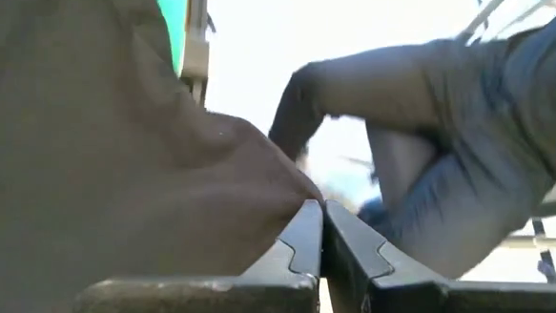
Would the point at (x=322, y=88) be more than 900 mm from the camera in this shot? no
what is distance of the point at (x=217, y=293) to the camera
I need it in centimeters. Roughly 3.4 cm from the viewpoint.
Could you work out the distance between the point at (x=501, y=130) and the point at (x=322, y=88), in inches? It comes to 14.4 in.
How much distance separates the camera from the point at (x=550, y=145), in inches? It's 20.0 in away.
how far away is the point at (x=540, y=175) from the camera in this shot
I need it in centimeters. It's 55.3 cm away.
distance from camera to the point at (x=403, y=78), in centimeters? Roughly 66.5 cm from the viewpoint.
